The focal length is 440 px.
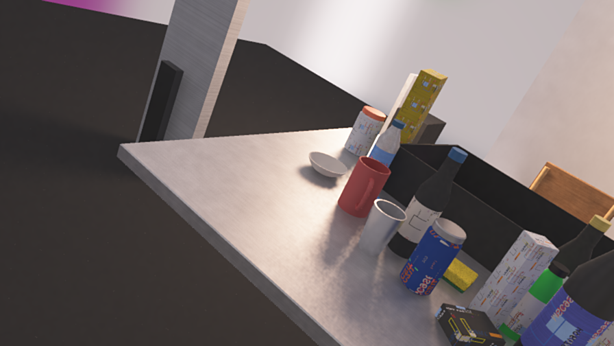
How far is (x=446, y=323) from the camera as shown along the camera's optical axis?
701 mm

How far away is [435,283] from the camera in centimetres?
75.6

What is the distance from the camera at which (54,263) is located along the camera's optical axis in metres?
1.57

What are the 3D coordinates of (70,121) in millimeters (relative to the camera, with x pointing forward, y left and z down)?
(2471, 1327, -290)

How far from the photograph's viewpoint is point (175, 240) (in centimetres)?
194.2

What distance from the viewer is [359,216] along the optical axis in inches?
36.92

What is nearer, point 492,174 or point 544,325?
point 544,325

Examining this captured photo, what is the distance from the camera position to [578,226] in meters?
1.20

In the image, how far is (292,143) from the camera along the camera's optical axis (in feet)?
3.82

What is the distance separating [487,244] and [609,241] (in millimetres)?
435

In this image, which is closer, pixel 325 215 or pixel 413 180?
pixel 325 215

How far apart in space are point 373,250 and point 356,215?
0.13 m

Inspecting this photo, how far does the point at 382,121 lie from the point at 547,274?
63.4 centimetres

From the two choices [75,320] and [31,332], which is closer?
[31,332]

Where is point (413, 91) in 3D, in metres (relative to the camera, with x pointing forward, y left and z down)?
(1.195, -0.289, -0.220)

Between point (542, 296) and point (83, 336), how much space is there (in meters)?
1.29

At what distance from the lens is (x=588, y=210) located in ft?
7.83

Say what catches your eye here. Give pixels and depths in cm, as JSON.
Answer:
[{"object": "cup", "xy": [381, 226], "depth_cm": 78.9}, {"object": "bowl", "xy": [327, 164], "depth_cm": 111.6}, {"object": "mug", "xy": [363, 187], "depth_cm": 90.9}, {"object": "jar", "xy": [432, 256], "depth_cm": 73.2}]
